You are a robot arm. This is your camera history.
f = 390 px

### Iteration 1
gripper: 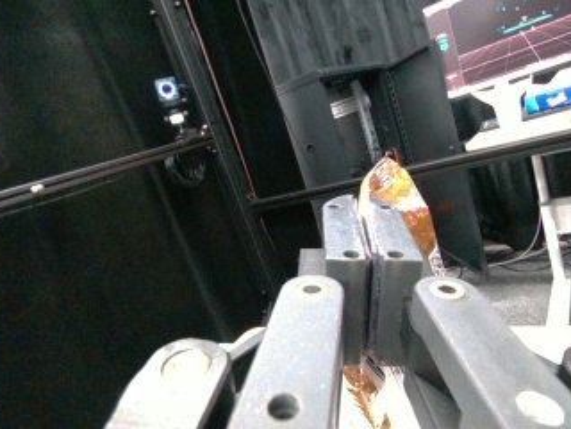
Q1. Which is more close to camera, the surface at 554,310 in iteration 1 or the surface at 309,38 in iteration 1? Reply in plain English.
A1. Between the surface at 554,310 in iteration 1 and the surface at 309,38 in iteration 1, the one closer to the camera is the surface at 554,310 in iteration 1.

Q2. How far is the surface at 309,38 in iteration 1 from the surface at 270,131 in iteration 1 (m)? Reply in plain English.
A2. The surface at 309,38 in iteration 1 and the surface at 270,131 in iteration 1 are 1.01 m apart.


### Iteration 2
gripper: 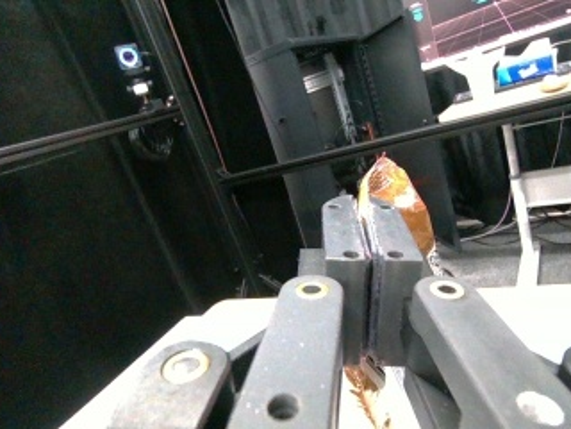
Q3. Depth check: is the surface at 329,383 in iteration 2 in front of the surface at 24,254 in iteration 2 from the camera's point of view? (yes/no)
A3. yes

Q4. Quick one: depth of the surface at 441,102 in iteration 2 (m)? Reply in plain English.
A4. The surface at 441,102 in iteration 2 is at a depth of 1.81 m.

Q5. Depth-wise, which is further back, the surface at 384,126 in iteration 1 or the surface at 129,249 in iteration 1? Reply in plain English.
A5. Comparing the surface at 129,249 in iteration 1 and the surface at 384,126 in iteration 1, the more distant object is the surface at 384,126 in iteration 1.

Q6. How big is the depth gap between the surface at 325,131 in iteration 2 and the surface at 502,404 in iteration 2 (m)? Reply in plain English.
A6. The difference in camera distance, the surface at 325,131 in iteration 2 minus the surface at 502,404 in iteration 2, is 2.05 m.

